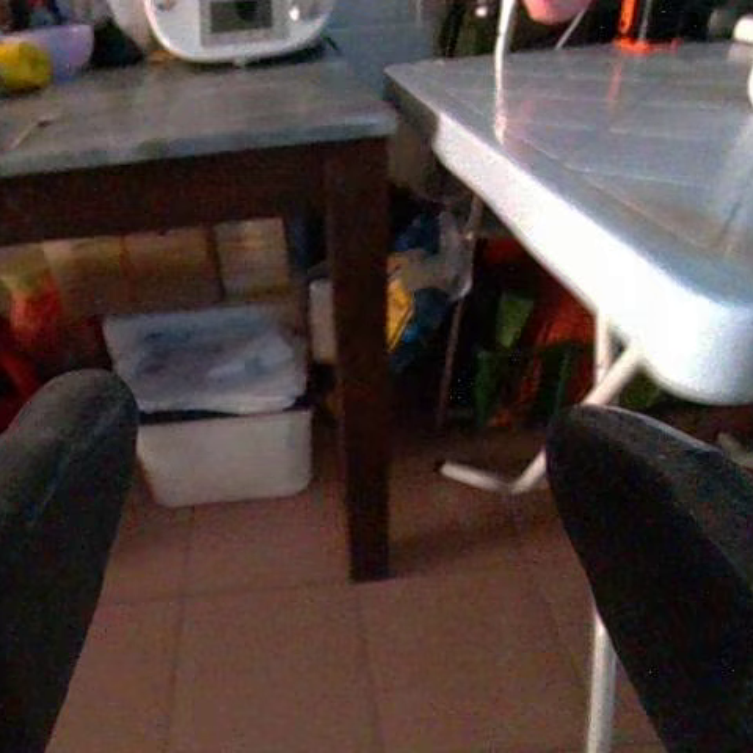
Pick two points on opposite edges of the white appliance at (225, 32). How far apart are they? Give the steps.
Physical span ≈ 23.9 cm
Edge pixels: (154, 32), (320, 32)
Span in pixels = 320 - 154 = 166 px
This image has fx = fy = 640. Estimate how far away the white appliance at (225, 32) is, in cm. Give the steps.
Depth = focal length · physical span / span in pixels = 640 · 23.9 / 166 = 92.1 cm
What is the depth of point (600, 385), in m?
0.707
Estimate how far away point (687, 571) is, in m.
0.068
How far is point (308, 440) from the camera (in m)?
1.126
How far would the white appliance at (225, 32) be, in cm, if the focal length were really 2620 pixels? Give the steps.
Depth = focal length · physical span / span in pixels = 2620 · 23.9 / 166 = 377.2 cm
